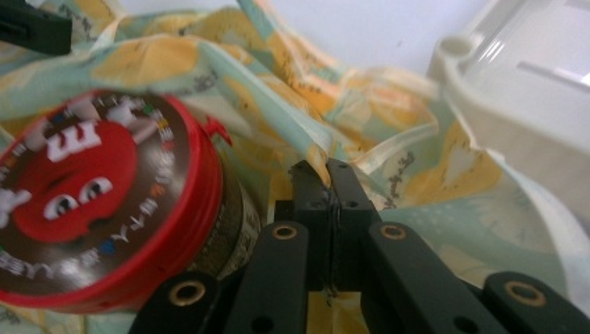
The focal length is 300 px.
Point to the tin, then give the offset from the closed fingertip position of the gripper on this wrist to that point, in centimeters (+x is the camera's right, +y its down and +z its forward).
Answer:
(105, 202), offset (-5.5, 0.2, -4.0)

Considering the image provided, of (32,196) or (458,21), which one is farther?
(458,21)

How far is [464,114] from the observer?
4.78 inches

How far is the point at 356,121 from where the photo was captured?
14.0 centimetres

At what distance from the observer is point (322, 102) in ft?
0.463

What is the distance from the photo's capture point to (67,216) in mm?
72

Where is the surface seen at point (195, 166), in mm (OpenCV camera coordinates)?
(-25, 0, 76)

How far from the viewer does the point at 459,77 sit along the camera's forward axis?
4.78 inches

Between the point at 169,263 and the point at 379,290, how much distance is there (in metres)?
0.047

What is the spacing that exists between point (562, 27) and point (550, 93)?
0.173ft

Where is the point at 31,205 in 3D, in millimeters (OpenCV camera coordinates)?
(-66, 10, 75)

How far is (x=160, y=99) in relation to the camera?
88 mm

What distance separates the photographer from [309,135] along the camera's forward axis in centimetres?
9.7

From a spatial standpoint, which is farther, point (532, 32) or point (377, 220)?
point (532, 32)

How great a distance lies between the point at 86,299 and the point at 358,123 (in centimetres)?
11.7

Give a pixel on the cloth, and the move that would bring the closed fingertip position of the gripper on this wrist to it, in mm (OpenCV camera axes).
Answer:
[309, 137], offset (-4, -16, -16)

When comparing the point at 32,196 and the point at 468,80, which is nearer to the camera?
the point at 32,196

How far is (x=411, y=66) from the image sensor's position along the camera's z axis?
179 millimetres

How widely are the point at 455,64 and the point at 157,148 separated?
0.387 feet
